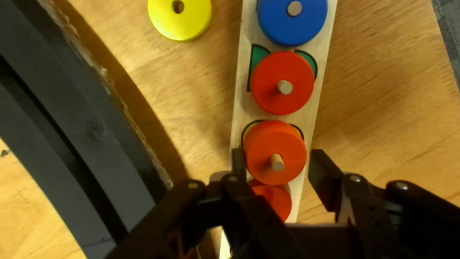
Q1. Quick one: is the red disc at (269, 90) under 0.7 in wide?
A1. no

Q2. What's nearer the camera in this picture, the long pale rack or the blue disc at (283, 28)?
A2. the blue disc

Q3. Distance between the orange disc at (267, 150) and the red disc at (269, 90) please
A3. ~1.4 in

Q4. The black curved track and the wooden table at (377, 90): which one is nearer to the camera?
A4. the black curved track

